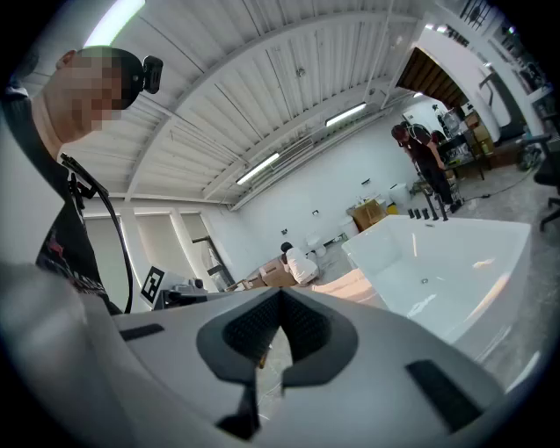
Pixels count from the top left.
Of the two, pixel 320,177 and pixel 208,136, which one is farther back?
The farther one is pixel 320,177.
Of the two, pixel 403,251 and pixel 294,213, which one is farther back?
The farther one is pixel 294,213.
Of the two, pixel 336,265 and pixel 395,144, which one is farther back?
The farther one is pixel 395,144.
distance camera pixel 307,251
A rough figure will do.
It's 3.9 m away.
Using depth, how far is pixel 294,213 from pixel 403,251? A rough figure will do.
It's about 3.0 m.
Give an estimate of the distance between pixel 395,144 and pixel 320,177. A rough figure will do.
roughly 2.7 m
